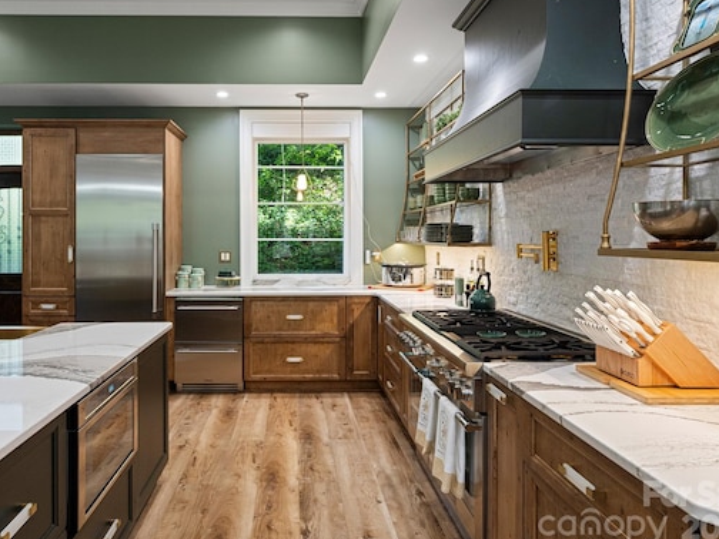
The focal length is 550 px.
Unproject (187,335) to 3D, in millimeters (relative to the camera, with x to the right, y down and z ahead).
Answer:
(-1490, 574, 4727)

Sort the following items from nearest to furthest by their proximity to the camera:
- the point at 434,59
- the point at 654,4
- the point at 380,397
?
1. the point at 654,4
2. the point at 434,59
3. the point at 380,397

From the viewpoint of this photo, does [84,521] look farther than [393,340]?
No

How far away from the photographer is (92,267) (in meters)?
4.59

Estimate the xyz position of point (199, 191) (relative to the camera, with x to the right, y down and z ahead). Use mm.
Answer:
(-1556, -753, 5268)

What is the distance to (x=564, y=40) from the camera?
84.1 inches

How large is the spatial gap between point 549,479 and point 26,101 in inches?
211

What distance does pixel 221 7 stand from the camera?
445cm

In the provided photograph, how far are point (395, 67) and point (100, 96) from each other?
2654 millimetres

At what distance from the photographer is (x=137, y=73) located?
14.6 feet

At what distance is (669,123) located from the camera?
179 cm

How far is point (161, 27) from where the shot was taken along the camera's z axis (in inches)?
176

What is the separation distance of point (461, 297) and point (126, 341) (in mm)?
2273

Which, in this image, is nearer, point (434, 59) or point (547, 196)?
point (547, 196)

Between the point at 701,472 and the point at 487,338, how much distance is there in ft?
4.50

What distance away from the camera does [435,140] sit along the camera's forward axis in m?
4.17

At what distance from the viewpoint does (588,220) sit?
2514mm

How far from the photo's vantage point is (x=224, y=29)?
14.8 feet

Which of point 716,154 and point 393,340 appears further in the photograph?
point 393,340

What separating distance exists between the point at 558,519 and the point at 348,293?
334 centimetres

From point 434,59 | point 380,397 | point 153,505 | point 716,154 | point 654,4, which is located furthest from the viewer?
point 380,397

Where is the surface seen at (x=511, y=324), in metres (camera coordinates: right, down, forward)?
(0.78, 0.28, 2.88)

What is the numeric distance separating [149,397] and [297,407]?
1.98 metres
